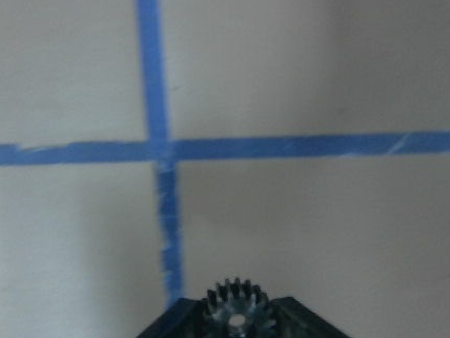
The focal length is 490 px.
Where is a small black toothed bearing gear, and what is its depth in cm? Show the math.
Position in the image: (240, 323)
Endpoints: (204, 321), (275, 321)
Apparent span = 275 - 204 = 71 px
True span ≈ 2.0 cm
Depth = focal length * true span / apparent span = 490 * 2.0 / 71 = 13.8 cm
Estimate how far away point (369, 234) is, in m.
0.223
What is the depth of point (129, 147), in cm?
21.7
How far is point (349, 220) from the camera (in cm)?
22.2
